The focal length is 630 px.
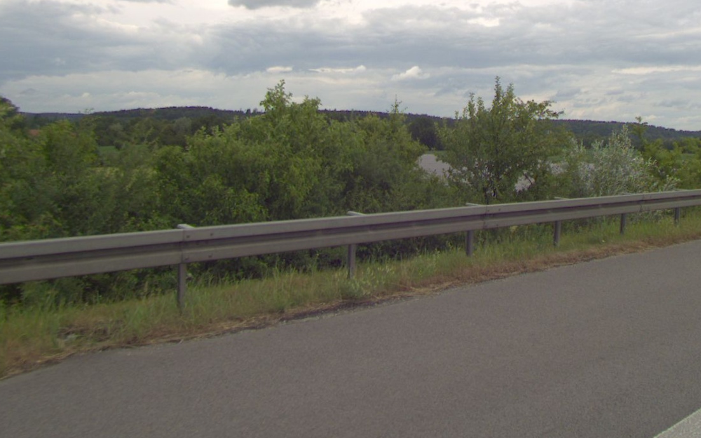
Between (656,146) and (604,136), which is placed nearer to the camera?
(604,136)

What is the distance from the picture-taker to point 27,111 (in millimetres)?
8706

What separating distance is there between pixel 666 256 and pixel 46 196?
7939mm

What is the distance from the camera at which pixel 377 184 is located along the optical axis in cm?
1197

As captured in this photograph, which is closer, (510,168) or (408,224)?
(408,224)

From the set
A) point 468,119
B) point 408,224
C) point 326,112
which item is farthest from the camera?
point 468,119

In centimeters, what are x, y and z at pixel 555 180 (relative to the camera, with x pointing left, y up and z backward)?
(-488, 87, -1480)

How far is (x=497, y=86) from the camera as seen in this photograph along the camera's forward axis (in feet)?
47.4

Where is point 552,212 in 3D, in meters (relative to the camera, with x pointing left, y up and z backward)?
(-2.87, 0.09, -8.88)

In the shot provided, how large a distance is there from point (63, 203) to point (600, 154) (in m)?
14.0

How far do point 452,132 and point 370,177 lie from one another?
383 centimetres

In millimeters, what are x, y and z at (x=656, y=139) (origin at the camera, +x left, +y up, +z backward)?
(-11060, 2726, -22119)

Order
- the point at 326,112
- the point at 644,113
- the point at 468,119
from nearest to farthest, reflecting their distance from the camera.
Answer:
1. the point at 326,112
2. the point at 468,119
3. the point at 644,113

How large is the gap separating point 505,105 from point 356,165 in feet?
14.6

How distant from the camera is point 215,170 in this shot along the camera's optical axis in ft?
33.3

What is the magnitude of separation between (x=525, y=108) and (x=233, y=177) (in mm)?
8086

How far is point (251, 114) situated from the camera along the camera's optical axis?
10799 millimetres

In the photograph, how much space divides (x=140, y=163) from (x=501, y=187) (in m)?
7.49

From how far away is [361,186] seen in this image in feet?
39.9

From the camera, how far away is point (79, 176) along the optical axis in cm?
818

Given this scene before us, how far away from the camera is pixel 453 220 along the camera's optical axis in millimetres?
7661

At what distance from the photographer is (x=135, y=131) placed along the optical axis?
389 inches

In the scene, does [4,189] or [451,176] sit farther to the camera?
[451,176]
